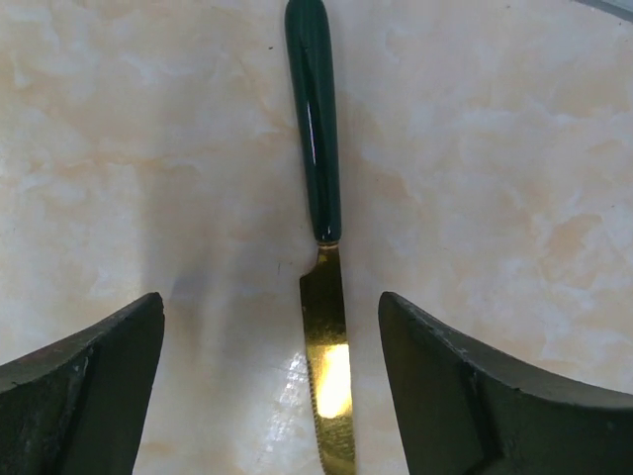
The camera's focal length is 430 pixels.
Find the distance between the surface at (490, 62) and the camera. Give it in centimeters. Digits only.
16.0
How far away from the viewer does the surface at (13, 450) sit? Give it in centimeters. Digits only.
6.0
I'd like the distance from the camera to the knife at (322, 247). Give it in centimeters. Digits only. Answer 'None' if you can't see it.
15.9
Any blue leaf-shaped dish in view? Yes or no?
No
